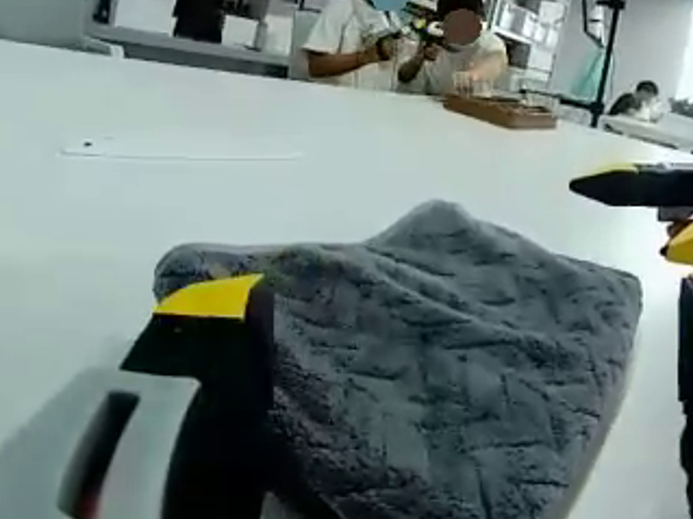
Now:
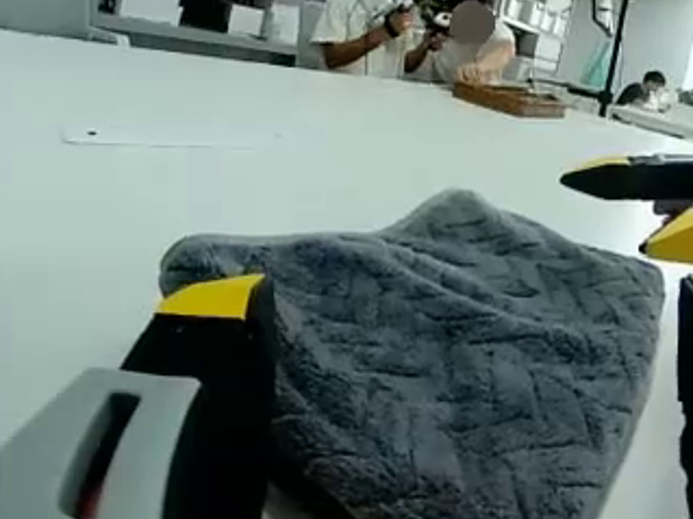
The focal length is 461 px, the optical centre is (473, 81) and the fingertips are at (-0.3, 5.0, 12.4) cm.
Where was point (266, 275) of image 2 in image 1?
[263, 276]
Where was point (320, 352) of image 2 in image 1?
[301, 354]
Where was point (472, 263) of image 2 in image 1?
[450, 273]
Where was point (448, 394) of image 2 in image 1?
[421, 395]
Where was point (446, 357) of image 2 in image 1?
[420, 360]
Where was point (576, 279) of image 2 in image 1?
[552, 288]
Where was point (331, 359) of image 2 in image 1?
[311, 360]
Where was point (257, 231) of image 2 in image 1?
[245, 240]
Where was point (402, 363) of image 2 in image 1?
[379, 366]
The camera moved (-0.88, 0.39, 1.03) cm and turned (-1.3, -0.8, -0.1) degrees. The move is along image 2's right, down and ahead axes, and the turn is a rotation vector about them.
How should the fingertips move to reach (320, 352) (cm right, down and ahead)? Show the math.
In image 1: (301, 354)
Lens distortion: too large to triangulate
Depth by eye ≈ 13.3 cm
Right of the camera ≈ -5.3 cm
Down from the camera ≈ 9.4 cm
From the fingertips = (right, down, depth) − fingertips = (-5.3, 9.4, 13.3) − (-0.3, 5.0, 12.4) = (-5.0, 4.4, 0.9) cm
Between the fingers? no
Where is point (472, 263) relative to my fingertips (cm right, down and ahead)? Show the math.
In image 1: (450, 273)
Lens distortion: too large to triangulate
Depth by eye ≈ 24.1 cm
Right of the camera ≈ 0.0 cm
Down from the camera ≈ 10.1 cm
From the fingertips = (right, down, depth) − fingertips = (0.0, 10.1, 24.1) − (-0.3, 5.0, 12.4) = (0.3, 5.1, 11.7) cm
Between the fingers? no
